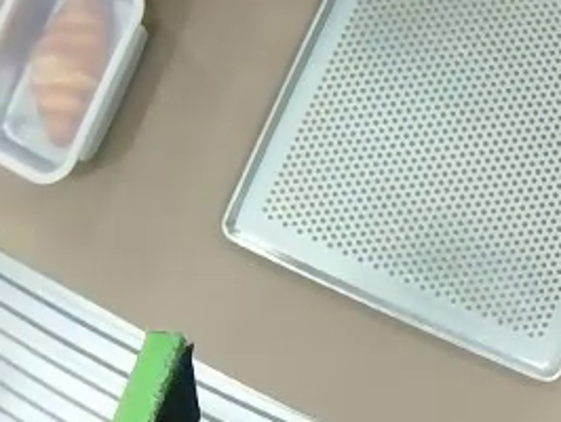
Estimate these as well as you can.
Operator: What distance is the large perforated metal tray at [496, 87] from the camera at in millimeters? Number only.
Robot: 609
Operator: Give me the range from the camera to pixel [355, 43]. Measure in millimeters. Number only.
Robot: 635
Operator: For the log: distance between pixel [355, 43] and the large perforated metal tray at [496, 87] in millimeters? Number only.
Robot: 125
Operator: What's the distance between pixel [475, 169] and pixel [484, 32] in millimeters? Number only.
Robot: 116
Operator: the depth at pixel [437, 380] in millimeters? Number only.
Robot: 618
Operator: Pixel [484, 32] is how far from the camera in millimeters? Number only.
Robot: 612
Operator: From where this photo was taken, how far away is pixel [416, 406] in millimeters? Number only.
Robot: 622
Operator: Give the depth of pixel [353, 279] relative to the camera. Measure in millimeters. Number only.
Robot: 632
